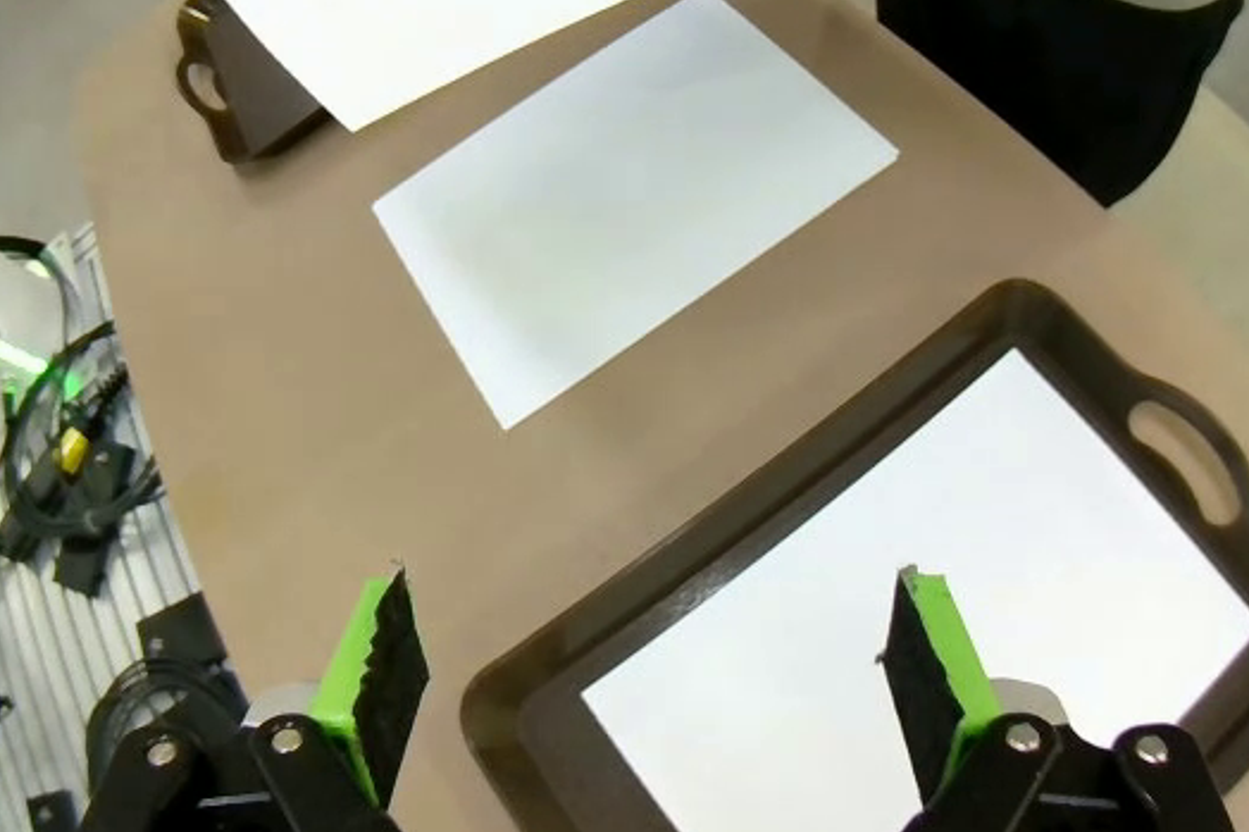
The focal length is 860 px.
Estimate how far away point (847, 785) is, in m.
0.372
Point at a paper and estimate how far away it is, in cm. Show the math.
Pixel: (685, 148)
Opposite edges: (437, 318), (801, 69)
Apparent size = √((801 - 437)² + (318 - 69)²) = 441 px
Real size ≈ 29.6 cm
Distance from the camera = focal length × real size / apparent size = 860 × 29.6 / 441 = 57.7 cm
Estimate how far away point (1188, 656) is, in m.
0.359
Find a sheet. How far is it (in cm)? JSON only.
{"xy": [754, 721], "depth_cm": 39.6}
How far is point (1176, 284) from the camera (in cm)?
44.9
